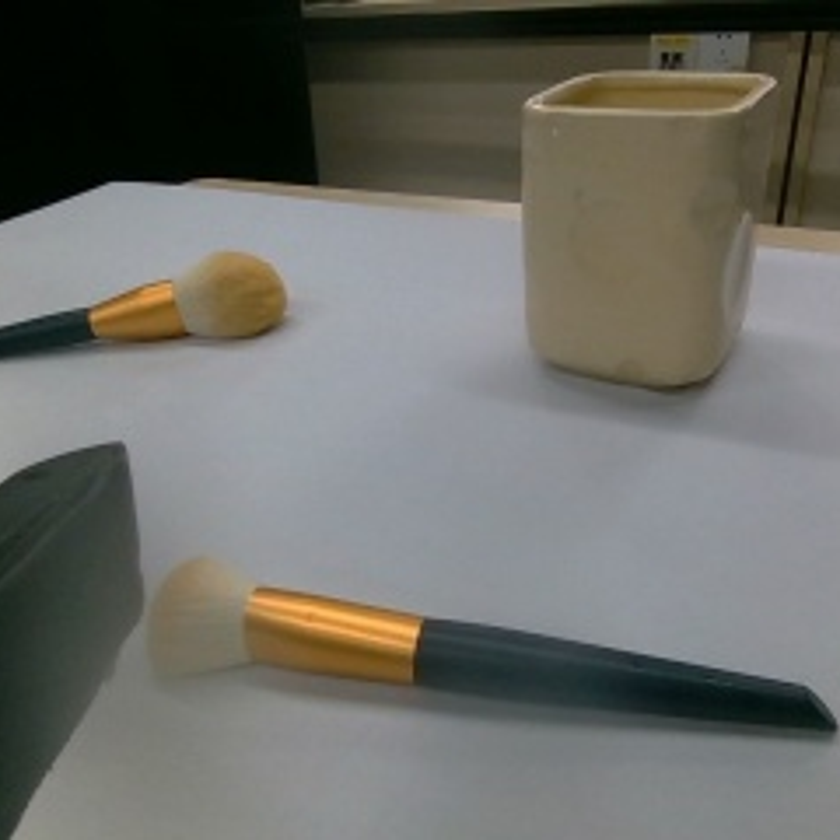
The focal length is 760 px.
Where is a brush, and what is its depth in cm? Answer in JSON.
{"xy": [229, 621], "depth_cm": 19.7}
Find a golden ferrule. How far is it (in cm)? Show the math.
Position in the image: (309, 635)
Edge pixels: (247, 621), (416, 652)
Span in pixels = √((416 - 247)² + (652 - 621)²) = 172 px
True span ≈ 4.5 cm
Depth = focal length × true span / span in pixels = 760 × 4.5 / 172 = 19.9 cm
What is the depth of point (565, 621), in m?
0.210
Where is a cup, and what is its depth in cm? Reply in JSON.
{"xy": [645, 141], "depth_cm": 25.7}
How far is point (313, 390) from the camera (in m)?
0.333
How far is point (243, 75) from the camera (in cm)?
138.4
